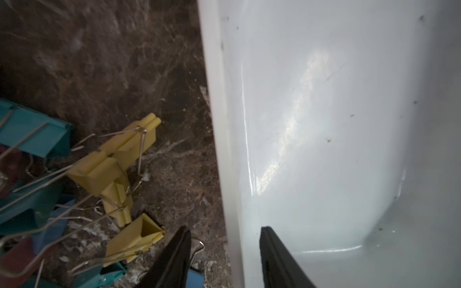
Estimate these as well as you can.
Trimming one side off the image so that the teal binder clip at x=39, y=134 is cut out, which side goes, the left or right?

Left.

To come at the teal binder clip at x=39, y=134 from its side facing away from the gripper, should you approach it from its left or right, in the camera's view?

Left.

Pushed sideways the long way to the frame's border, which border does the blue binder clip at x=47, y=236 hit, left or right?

Right.

